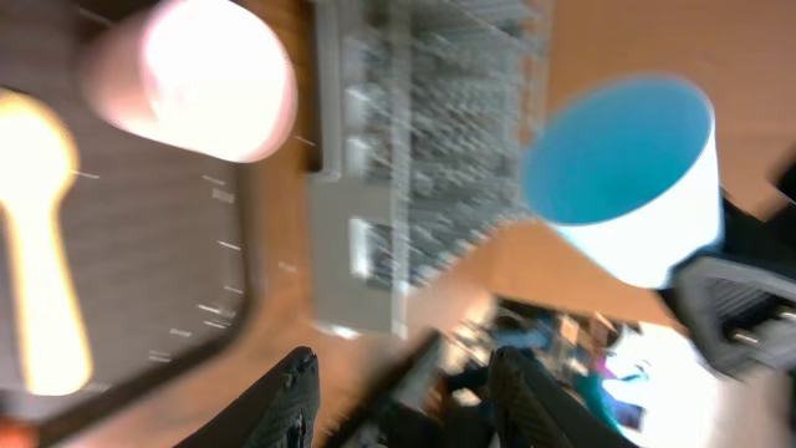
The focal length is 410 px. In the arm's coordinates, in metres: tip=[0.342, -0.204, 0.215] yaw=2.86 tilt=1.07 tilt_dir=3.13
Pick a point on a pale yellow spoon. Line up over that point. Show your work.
Pale yellow spoon: at (40, 161)
Spot straight below the gripper: (16, 241)
Offset right in the picture: about 0.015 m
Offset up in the picture: about 0.039 m
Picture right, in the arm's axes = (cos(yaw), sin(yaw)) = (cos(2.86), sin(2.86)) = (-0.961, 0.278)
Picture up, in the arm's axes = (-sin(yaw), cos(yaw)) = (-0.278, -0.961)
Move = offset right * picture right + offset up * picture up = 0.015 * (-0.961, 0.278) + 0.039 * (-0.278, -0.961) = (-0.025, -0.033) m
Target = tip + move = (0.342, -0.204) + (-0.025, -0.033) = (0.317, -0.237) m
Distance to move = sqrt((-0.025)^2 + (-0.033)^2) = 0.041 m
Lined up already (within 0.02 m)? 0.041 >= 0.02, so no
